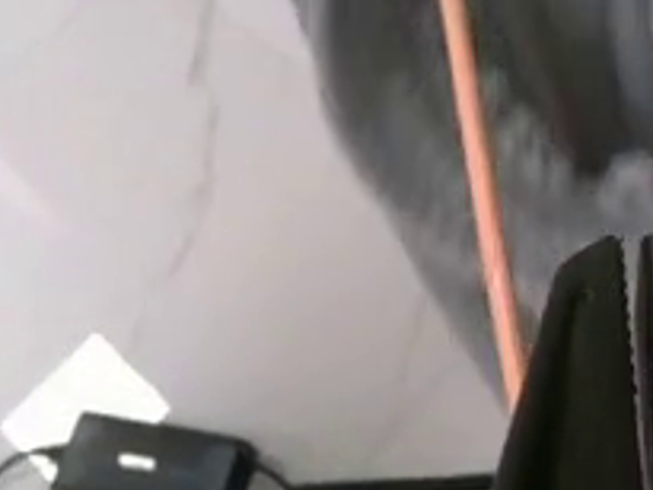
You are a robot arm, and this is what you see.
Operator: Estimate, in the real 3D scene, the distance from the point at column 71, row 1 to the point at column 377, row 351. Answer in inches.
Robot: Straight line: 28.0 inches.
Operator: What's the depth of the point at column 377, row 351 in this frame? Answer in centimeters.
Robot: I'd say 117.2 centimeters.
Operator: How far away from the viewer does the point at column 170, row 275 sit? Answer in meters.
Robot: Maybe 1.299 meters.
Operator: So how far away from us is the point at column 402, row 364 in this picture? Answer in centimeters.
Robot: I'd estimate 115.4 centimeters.
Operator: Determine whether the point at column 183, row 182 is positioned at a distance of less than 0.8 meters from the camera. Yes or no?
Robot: no
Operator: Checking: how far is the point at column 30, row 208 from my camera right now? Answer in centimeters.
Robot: Roughly 141.0 centimeters.
